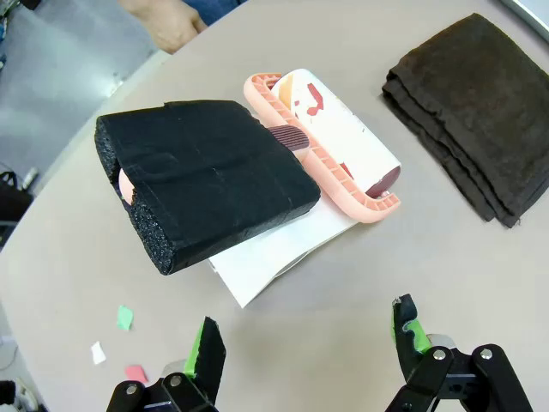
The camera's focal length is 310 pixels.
Tell me the distance between the table near x=446, y=258 and point x=231, y=176. (Unit: centimetres) Just the number. 18.2
which of point x=525, y=330 and point x=21, y=312 does the camera see from farther away point x=21, y=312
Please tell me whether point x=231, y=176 or the table near x=446, y=258 is farther from the camera. table near x=446, y=258
